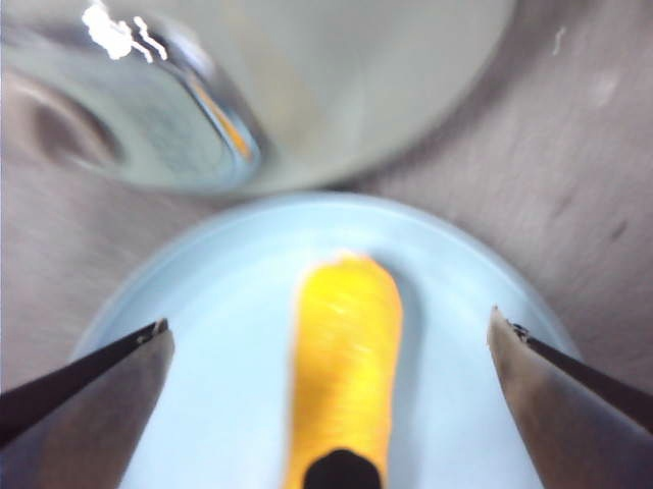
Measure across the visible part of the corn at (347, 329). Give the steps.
Actual size: about 7.0 cm
Endpoints: (338, 448), (354, 256)
Size in pixels = sqrt((354 - 338)^2 + (448 - 256)^2) = 193 px
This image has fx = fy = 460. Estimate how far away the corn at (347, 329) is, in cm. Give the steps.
Distance from the camera = focal length * actual size / size in pixels = 460 * 7.0 / 193 = 16.7 cm
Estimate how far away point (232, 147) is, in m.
0.156
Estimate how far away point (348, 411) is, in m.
0.164
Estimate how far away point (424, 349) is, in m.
0.191
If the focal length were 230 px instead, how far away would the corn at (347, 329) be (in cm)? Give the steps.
Distance from the camera = focal length * actual size / size in pixels = 230 * 7.0 / 193 = 8.3 cm
